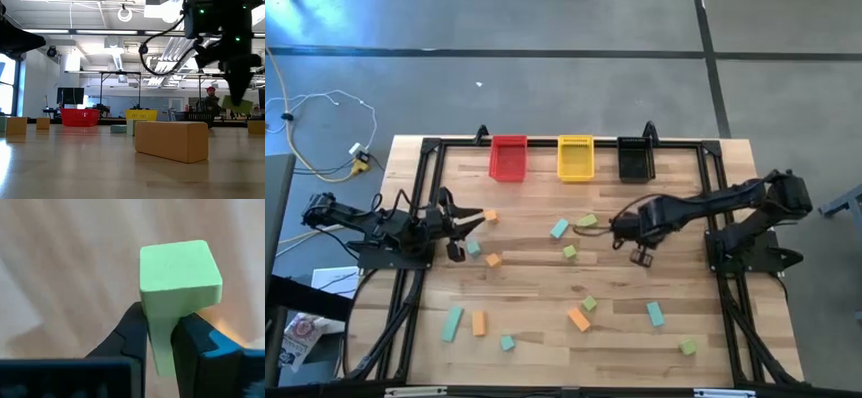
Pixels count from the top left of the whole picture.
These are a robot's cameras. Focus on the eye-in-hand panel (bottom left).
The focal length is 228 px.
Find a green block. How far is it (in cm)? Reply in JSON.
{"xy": [179, 286], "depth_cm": 7.8}
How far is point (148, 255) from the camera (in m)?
0.095
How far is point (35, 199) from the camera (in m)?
0.142
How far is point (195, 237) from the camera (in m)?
0.173
